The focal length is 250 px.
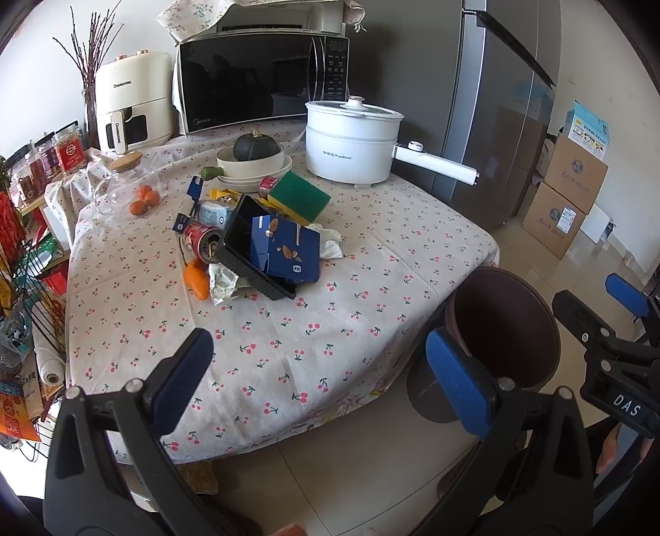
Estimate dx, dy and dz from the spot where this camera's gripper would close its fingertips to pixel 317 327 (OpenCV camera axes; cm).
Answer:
(-0.2, 4.5, 16.0)

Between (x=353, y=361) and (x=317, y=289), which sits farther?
(x=317, y=289)

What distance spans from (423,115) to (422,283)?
0.546 meters

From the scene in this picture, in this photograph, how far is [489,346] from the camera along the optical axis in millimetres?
481

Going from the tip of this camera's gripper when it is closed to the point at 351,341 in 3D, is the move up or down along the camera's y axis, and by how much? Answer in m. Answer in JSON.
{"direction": "down", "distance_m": 0.057}

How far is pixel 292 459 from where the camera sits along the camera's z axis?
0.397 m

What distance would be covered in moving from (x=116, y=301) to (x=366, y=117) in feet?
1.815

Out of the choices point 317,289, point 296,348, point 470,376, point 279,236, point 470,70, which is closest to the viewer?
point 470,376

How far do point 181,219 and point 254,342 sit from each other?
26.2 cm

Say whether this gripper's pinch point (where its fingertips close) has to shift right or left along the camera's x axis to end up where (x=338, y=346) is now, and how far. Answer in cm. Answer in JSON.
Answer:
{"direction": "right", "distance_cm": 2.2}

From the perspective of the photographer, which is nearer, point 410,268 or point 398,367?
point 410,268

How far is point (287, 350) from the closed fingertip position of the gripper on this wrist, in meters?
0.151

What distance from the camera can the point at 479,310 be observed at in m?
0.464

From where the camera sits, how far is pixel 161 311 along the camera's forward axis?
28.9cm

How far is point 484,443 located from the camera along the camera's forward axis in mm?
43

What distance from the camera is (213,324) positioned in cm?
28.5

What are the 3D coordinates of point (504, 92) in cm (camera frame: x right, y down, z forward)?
(53.2, -47.9, 45.6)

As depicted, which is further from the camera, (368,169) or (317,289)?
(368,169)

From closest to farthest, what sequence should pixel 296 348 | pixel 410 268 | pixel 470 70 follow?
pixel 296 348 < pixel 410 268 < pixel 470 70

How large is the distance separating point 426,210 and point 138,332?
22.43 inches

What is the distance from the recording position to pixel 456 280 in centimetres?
34.6

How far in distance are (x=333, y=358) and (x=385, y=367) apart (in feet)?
0.446

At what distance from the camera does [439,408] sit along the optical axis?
1.342 feet

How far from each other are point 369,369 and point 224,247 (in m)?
0.234

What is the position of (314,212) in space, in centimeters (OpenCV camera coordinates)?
(-0.7, -7.5, 39.8)

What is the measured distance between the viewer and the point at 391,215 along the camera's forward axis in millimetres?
481

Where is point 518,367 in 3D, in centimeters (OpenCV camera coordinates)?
(42.9, 23.2, 38.2)
